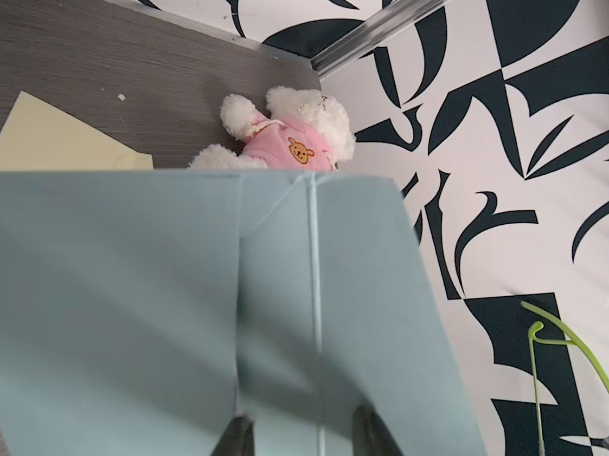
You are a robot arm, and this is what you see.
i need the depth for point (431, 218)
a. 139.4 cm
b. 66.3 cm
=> b
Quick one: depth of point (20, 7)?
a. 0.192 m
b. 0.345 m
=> b
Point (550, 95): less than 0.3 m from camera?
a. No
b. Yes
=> a
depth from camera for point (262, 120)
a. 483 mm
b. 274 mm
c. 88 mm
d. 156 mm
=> a
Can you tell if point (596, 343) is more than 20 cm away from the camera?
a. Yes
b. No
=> a
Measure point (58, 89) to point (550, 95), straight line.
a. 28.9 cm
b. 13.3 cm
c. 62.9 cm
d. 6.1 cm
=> c
